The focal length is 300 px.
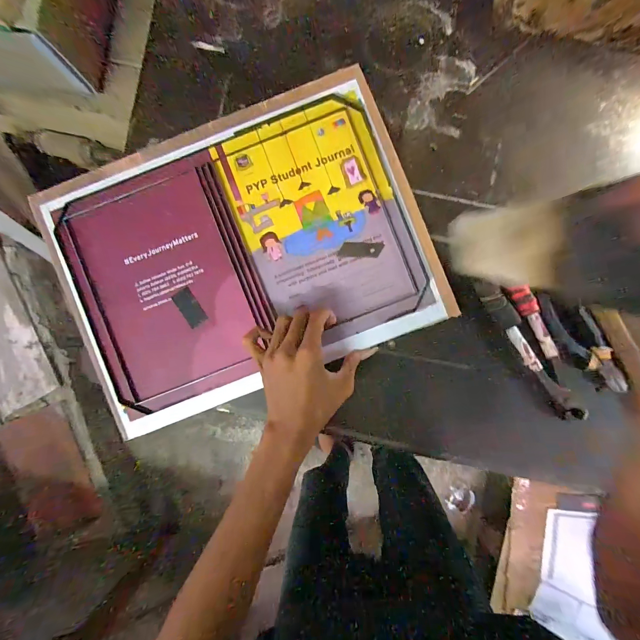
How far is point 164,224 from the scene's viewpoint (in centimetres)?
36.2

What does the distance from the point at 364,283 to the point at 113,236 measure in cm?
30.1

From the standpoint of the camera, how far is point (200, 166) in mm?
357

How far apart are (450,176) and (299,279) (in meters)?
0.230

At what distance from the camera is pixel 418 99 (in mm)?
374

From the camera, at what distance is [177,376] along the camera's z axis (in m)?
0.364

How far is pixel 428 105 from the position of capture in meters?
0.374

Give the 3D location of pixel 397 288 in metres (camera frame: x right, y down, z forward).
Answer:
(0.092, -0.037, 0.360)

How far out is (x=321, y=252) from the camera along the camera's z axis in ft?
1.182

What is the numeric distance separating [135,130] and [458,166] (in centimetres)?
40.9

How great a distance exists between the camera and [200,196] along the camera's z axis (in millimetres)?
358

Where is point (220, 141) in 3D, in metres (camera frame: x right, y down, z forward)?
(-0.118, -0.211, 0.359)

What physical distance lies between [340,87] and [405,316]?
0.283 m

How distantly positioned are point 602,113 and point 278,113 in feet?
1.320

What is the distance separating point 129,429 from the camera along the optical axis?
14.22 inches

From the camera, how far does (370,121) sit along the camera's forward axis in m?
0.360

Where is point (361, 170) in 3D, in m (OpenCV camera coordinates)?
(0.049, -0.177, 0.358)

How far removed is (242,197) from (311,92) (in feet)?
0.489
